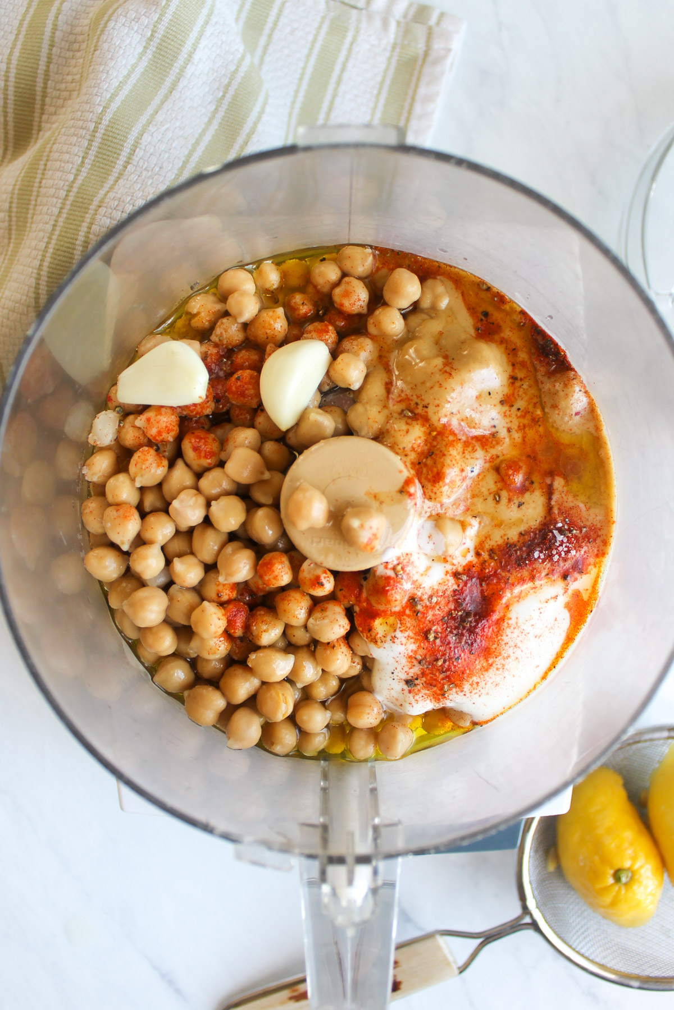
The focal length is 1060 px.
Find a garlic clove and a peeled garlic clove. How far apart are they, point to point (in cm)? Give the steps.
Garlic clove: pixel (165, 377), depth ≈ 33.3 cm
Peeled garlic clove: pixel (292, 380), depth ≈ 33.0 cm
Offset across the image ≈ 4.0 cm
Depth offset = 33.3 - 33.0 = 0.3 cm
Total distance = √(offset across the image² + depth offset²) = √(4.0² + 0.3²) = 4.0 cm
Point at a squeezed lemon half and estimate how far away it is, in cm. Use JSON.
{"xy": [609, 850], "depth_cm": 39.3}
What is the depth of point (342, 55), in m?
0.391
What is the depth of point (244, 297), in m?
0.343
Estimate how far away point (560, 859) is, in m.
0.416
